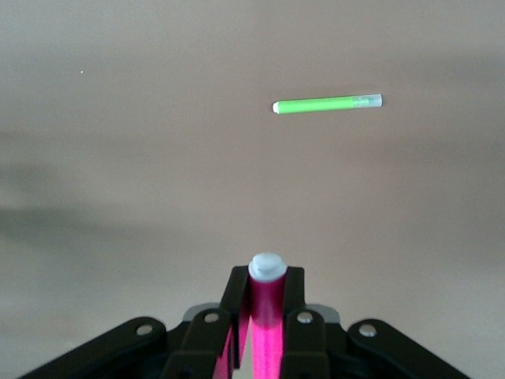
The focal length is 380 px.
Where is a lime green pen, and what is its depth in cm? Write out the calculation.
Position in the image: (283, 107)
Edges: (272, 107), (381, 100)
Span in the image = √((381 − 272)² + (107 − 100)²) = 109 px
Physical span ≈ 13.4 cm
Distance from the camera = focal length × physical span ÷ span in the image = 380 × 13.4 ÷ 109 = 46.7 cm
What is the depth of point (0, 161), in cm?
52.3
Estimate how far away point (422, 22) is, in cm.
42.6
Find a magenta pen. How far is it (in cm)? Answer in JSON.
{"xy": [268, 267], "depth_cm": 14.5}
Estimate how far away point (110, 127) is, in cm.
49.5
